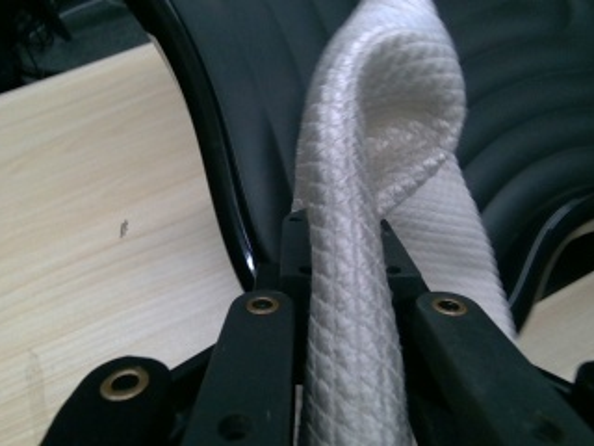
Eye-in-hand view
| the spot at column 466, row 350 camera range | 6.1cm |
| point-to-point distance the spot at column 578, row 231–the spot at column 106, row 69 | 43.2cm |
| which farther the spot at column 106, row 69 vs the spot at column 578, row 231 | the spot at column 106, row 69 |
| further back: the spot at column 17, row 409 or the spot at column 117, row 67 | the spot at column 117, row 67 |
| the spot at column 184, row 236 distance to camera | 30.7cm |
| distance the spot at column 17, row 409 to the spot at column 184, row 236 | 15.1cm |
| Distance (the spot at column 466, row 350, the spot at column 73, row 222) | 33.2cm |
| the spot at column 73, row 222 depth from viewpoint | 32.1cm |
